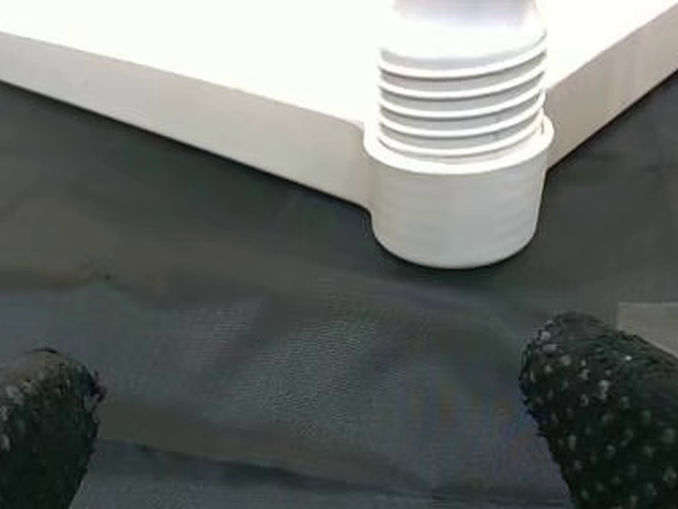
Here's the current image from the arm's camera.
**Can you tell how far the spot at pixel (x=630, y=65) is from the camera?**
29.5 centimetres.

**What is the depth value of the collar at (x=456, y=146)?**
Looks like 20.2 centimetres.

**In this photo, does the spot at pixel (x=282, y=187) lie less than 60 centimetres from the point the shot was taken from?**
yes

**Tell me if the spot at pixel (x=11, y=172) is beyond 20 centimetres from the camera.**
yes

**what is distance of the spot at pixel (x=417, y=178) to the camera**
20.6 centimetres, roughly.

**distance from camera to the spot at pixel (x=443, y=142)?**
About 20.2 centimetres.

